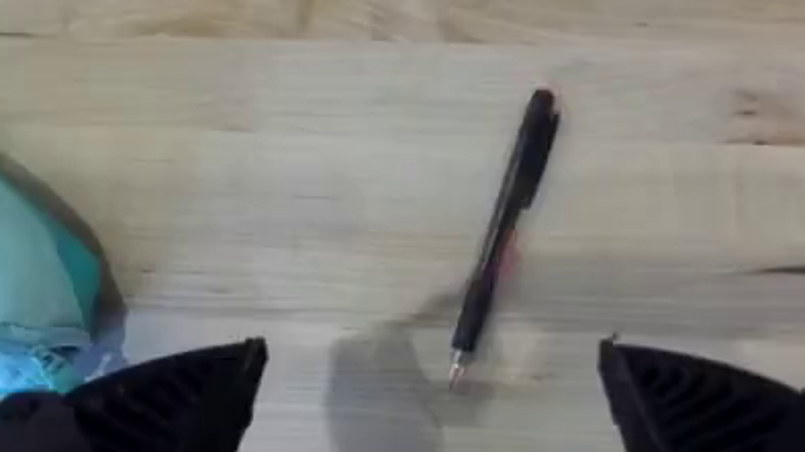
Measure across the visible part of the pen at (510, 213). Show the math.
True size ≈ 14.6 cm
Edge pixels: (452, 388), (550, 93)
Size in the image = sqrt((550 - 452)^2 + (388 - 93)^2) = 311 px
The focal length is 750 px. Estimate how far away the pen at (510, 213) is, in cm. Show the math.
Depth = focal length * true size / size in the image = 750 * 14.6 / 311 = 35.2 cm
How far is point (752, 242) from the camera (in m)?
0.35
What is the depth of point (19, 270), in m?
0.31
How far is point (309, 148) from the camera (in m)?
0.36
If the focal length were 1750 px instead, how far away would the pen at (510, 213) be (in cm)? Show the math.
Depth = focal length * true size / size in the image = 1750 * 14.6 / 311 = 82.2 cm
